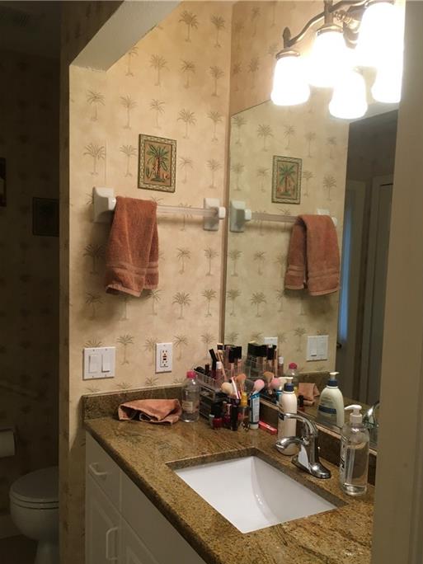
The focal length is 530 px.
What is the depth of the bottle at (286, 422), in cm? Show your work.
Endpoints: (287, 380), (287, 455)
Actual size ≈ 23.7 cm
Size in the image = 455 − 380 = 75 px
Depth = focal length × actual size / size in the image = 530 × 23.7 / 75 = 167.5 cm
